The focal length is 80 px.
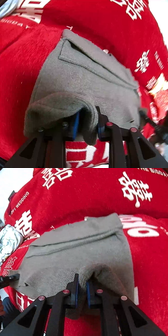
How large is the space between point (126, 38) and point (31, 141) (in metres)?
0.53

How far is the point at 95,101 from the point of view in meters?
0.16

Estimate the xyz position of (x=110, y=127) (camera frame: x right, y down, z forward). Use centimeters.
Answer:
(2.6, 4.4, 6.8)

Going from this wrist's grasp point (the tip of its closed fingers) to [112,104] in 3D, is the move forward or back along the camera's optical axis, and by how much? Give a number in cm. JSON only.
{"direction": "forward", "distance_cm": 5.6}

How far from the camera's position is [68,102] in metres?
0.09

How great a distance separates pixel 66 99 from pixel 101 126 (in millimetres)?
49

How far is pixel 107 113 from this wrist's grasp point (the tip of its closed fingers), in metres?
0.06

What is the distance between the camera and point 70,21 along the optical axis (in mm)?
296

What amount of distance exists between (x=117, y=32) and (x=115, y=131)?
450 mm

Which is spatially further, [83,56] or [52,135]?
[83,56]

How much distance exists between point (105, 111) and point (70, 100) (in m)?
0.10

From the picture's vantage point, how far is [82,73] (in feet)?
0.59

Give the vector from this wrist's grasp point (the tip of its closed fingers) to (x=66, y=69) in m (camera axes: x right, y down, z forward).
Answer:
(-0.041, -0.071, 0.030)

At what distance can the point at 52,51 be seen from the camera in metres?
0.15

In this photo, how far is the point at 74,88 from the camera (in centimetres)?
14.7

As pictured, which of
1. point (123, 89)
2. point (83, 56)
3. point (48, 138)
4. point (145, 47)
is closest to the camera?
point (48, 138)

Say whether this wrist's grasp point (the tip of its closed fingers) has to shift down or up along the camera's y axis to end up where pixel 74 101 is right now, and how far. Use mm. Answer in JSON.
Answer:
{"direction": "up", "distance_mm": 22}

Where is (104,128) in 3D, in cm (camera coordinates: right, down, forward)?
(2.1, 4.5, 7.1)

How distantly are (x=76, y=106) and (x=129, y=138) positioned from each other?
6.9 centimetres

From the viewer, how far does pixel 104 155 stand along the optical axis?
4.71 inches

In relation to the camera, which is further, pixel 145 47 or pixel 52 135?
pixel 145 47

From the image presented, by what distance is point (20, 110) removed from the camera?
8.3 cm

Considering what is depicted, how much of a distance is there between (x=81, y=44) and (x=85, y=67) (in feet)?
0.30

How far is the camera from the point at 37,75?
4.90 inches

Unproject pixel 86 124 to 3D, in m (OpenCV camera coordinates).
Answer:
(0.003, 0.049, 0.087)

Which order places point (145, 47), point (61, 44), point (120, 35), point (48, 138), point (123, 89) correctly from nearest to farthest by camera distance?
point (48, 138) < point (61, 44) < point (123, 89) < point (120, 35) < point (145, 47)
